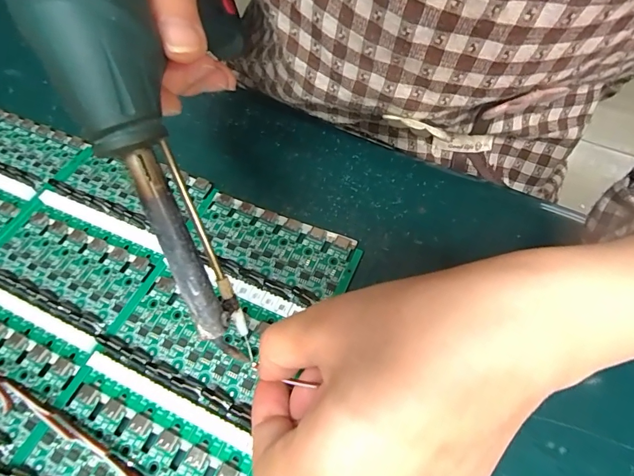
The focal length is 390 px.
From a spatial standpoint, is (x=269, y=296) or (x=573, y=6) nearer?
(x=573, y=6)

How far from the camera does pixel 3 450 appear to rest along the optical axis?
18.0 cm

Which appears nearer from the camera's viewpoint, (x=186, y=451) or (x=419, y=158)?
(x=186, y=451)

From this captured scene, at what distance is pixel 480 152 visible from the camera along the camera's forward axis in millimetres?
266

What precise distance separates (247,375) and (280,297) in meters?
0.042

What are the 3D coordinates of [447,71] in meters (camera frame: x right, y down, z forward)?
(0.057, -0.072, 0.171)

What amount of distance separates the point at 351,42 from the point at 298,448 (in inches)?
6.40

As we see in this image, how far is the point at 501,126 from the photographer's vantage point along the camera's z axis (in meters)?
0.233

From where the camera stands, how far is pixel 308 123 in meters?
0.279

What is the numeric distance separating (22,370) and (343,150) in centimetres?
22.0

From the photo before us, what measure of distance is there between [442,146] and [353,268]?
0.112 meters

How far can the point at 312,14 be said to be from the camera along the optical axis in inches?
6.90

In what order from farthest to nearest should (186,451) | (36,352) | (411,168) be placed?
(411,168), (36,352), (186,451)

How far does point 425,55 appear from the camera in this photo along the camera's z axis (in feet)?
0.548

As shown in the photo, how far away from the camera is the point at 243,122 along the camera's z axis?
28.7 cm

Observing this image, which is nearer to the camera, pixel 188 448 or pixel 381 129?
pixel 188 448

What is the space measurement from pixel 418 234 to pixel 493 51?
0.105 m

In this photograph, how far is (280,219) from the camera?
0.242m

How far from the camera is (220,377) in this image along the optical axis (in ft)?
0.639

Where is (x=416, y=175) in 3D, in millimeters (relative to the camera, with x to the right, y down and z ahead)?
(64, -40, 252)

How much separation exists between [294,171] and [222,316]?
0.406ft

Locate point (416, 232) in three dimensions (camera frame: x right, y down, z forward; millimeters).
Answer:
(59, -3, 234)

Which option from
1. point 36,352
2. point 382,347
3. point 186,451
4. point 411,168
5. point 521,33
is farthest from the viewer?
point 411,168
